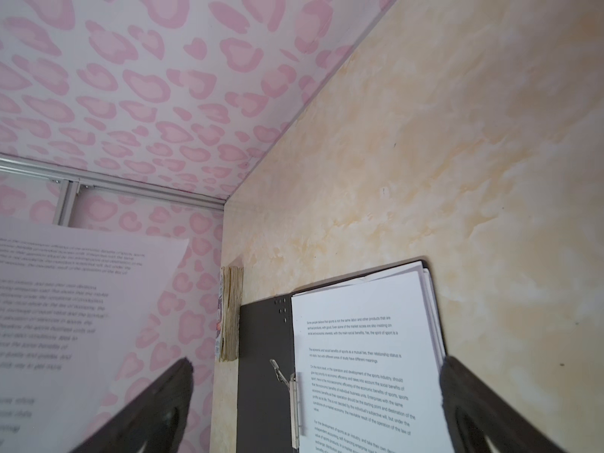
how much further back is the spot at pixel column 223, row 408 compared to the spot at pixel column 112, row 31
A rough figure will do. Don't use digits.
twenty-three centimetres
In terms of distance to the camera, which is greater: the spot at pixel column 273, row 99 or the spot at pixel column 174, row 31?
the spot at pixel column 273, row 99
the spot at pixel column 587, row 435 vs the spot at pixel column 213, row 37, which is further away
the spot at pixel column 213, row 37
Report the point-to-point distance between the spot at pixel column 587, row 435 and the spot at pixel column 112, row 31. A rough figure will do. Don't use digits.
sixty-three centimetres
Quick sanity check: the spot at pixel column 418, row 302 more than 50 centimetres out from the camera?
no
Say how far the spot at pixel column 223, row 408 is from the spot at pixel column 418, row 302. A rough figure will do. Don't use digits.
sixty centimetres
